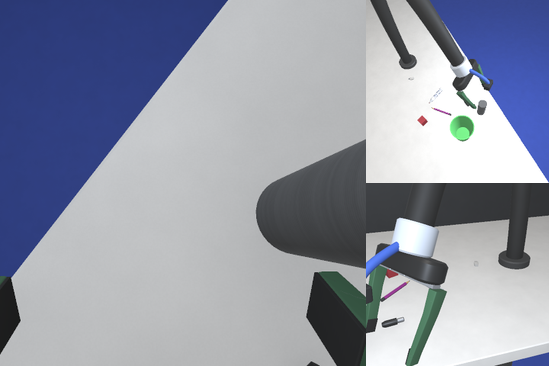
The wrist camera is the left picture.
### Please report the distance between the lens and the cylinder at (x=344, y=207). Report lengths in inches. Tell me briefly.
Looking through the camera, the cylinder at (x=344, y=207) is about 2.4 inches away.

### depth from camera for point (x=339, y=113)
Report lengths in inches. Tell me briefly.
The distance from the camera to point (x=339, y=113) is 5.2 inches.

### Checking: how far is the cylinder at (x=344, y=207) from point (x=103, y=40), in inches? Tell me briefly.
Taking depth into account, the cylinder at (x=344, y=207) and point (x=103, y=40) are 45.8 inches apart.

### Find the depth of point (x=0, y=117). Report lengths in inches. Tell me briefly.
Point (x=0, y=117) is at a depth of 38.2 inches.

